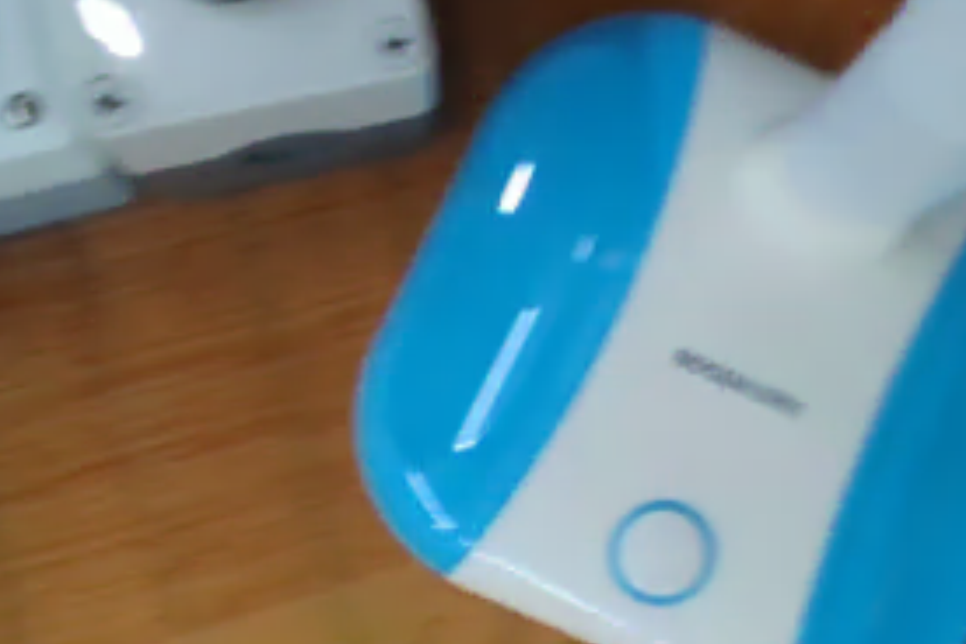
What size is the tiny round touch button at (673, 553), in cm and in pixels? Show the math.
Physical size ≈ 2.6 cm
Endpoints: (610, 553), (715, 553)
Size in pixels = 715 - 610 = 105 px
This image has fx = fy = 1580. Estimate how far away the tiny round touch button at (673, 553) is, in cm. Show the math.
Distance from the camera = focal length * physical size / size in pixels = 1580 * 2.6 / 105 = 39.1 cm
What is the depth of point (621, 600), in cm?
38.9
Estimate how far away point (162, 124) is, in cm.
33.4
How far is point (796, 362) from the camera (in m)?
0.391
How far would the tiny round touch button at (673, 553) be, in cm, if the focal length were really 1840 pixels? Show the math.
Distance from the camera = focal length * physical size / size in pixels = 1840 * 2.6 / 105 = 45.6 cm
